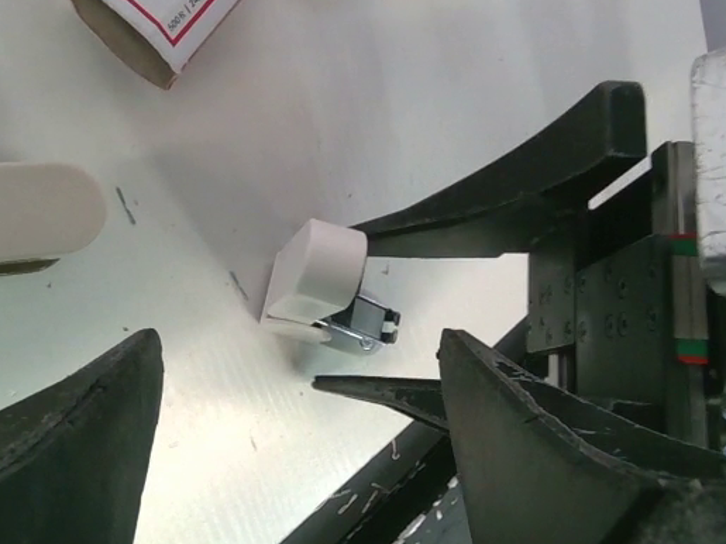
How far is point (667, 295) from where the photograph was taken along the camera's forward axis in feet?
0.480

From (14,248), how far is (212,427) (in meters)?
0.100

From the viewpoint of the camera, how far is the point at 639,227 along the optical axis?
18.2cm

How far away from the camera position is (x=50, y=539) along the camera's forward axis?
0.261ft

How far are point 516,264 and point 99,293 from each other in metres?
0.240

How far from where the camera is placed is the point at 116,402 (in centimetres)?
10.7

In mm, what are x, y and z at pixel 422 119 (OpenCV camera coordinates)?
(27, -73, 293)

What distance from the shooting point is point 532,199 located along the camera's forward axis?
17.7 cm

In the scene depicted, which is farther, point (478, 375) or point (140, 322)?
point (140, 322)

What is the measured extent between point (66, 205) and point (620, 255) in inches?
5.49

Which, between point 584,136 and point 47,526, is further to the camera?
point 584,136

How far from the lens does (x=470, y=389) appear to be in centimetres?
12.4

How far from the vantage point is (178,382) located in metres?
0.196

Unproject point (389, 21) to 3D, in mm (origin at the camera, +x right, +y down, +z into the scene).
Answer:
(12, -114, 278)

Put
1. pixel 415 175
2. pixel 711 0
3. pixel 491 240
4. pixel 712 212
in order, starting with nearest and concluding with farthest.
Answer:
pixel 712 212
pixel 491 240
pixel 415 175
pixel 711 0

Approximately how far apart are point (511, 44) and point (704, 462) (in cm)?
32.3

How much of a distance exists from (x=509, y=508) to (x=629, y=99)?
0.344ft

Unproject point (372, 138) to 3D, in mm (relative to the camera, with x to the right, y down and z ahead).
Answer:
(4, -58, 268)

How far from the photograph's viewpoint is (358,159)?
0.261 metres

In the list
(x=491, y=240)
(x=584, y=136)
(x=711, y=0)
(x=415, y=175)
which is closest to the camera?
(x=584, y=136)

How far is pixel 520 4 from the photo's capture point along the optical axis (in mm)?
362

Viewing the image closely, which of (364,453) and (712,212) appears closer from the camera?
(712,212)

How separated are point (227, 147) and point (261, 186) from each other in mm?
19
